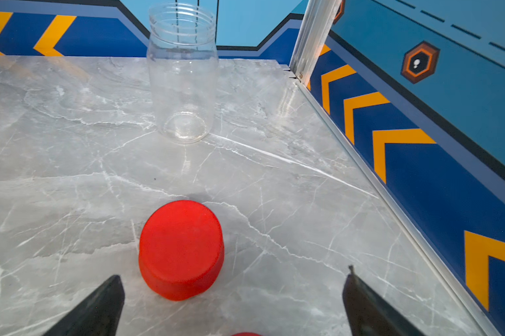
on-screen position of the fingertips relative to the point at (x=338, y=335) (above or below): Above
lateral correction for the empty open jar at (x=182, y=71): Left
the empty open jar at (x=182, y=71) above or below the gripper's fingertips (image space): Above
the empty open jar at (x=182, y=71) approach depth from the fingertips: 0.168 meters
